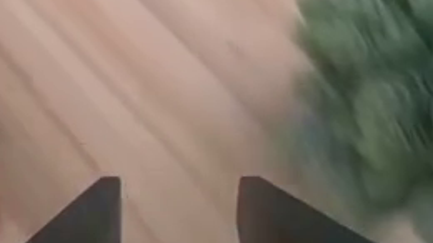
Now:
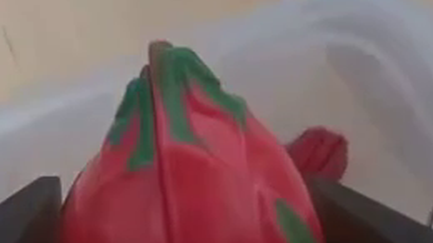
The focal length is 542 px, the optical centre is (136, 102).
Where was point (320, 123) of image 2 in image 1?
out of view
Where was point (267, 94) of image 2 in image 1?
out of view
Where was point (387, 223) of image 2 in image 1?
on the gripper
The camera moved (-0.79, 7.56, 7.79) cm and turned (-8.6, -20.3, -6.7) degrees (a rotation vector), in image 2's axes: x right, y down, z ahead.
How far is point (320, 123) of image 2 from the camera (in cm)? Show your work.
In image 1: out of view, so can't triangulate
Depth ≈ 17.6 cm
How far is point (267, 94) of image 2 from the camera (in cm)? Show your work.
In image 1: out of view, so can't triangulate
Depth ≈ 18.0 cm
